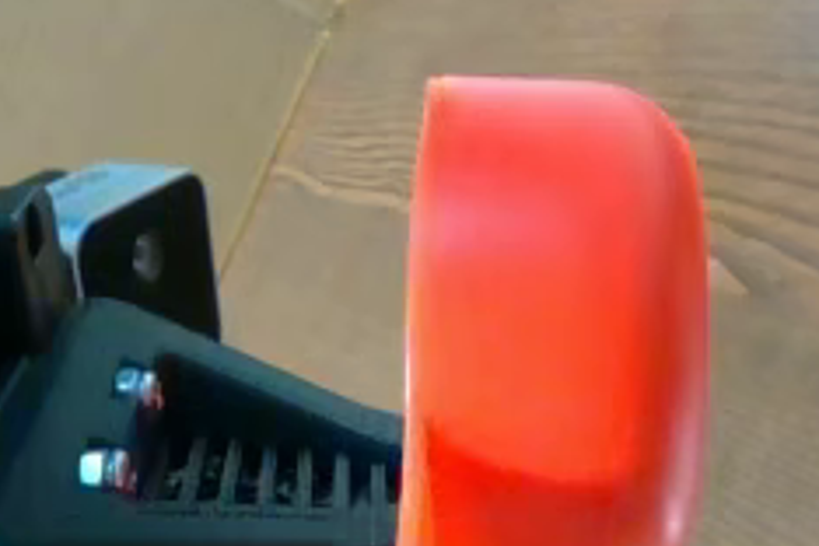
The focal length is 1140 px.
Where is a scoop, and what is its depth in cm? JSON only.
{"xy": [554, 292], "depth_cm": 9.6}
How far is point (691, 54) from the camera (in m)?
0.496
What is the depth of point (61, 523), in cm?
11.7
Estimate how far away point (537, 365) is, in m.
0.096
